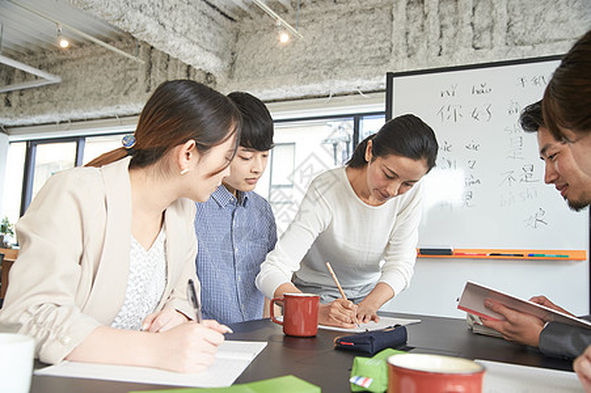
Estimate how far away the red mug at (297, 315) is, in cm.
108.8
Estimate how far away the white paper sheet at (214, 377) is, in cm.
71.0
